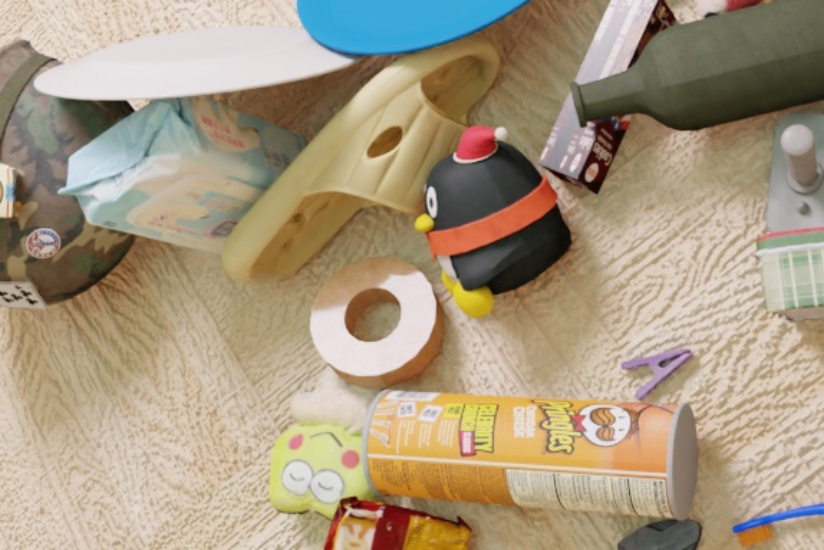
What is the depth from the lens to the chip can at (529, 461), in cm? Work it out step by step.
Edges: (364, 448), (699, 465)
Actual size parallel to the image plane ≈ 22.7 cm
Size in the image = √((699 − 364)² + (465 − 448)²) = 335 px
Focal length ≈ 1320 px
Depth = focal length × actual size ÷ size in the image = 1320 × 22.7 ÷ 335 = 89.4 cm
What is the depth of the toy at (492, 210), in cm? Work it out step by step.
Edges: (443, 158), (533, 280)
Actual size parallel to the image plane ≈ 10.6 cm
Size in the image = √((533 − 443)² + (280 − 158)²) = 152 px
Depth = focal length × actual size ÷ size in the image = 1320 × 10.6 ÷ 152 = 92.1 cm
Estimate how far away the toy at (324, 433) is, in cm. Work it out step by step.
Edges: (325, 369), (325, 516)
Actual size parallel to the image plane ≈ 10.7 cm
Size in the image = 516 − 369 = 147 px
Depth = focal length × actual size ÷ size in the image = 1320 × 10.7 ÷ 147 = 96.1 cm
